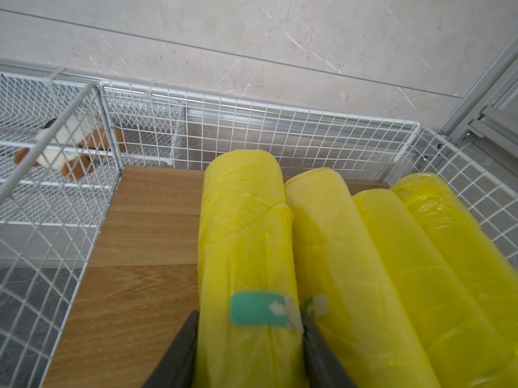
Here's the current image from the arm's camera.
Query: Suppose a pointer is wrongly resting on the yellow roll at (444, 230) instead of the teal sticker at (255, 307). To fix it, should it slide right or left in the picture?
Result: left
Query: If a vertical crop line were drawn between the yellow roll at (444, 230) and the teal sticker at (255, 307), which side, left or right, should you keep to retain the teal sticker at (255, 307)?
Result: left
